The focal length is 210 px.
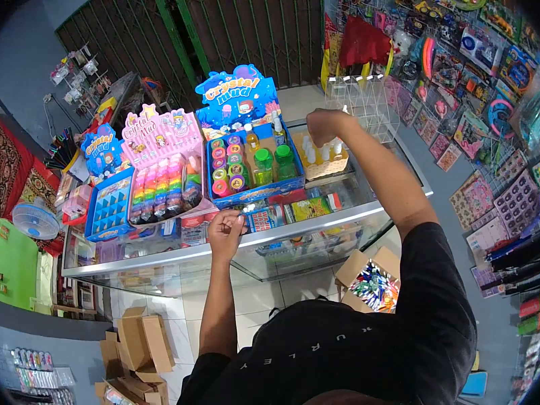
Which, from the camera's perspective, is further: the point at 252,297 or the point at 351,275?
the point at 252,297

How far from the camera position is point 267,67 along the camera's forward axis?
205.3 cm

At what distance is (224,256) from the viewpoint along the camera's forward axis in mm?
454

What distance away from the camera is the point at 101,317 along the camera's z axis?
1355 mm

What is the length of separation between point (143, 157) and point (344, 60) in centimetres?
199.8

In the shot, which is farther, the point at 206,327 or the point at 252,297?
the point at 252,297

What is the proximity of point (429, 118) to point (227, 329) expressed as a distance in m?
1.60

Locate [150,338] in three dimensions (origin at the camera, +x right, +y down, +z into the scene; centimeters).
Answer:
(-85.9, 97.1, 106.9)

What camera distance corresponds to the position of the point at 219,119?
57.2 centimetres

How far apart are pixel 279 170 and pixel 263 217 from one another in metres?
0.23

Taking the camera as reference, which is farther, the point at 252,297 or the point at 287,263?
the point at 287,263

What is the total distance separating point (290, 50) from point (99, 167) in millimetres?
2254

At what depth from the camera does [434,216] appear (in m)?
0.27

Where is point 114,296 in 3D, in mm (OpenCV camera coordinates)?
(-1558, 936, 1490)

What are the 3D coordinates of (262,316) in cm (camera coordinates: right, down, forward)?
(-4.7, 79.1, 129.0)

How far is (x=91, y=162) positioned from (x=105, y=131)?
0.496 feet

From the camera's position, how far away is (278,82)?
2.32 m

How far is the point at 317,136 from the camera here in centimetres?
45.0

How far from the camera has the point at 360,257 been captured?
2.895 feet

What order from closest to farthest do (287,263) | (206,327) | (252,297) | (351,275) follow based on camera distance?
1. (206,327)
2. (351,275)
3. (252,297)
4. (287,263)

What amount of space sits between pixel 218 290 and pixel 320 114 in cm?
45.7

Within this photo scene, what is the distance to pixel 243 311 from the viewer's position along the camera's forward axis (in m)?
1.32

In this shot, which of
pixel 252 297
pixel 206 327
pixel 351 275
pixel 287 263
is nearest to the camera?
pixel 206 327
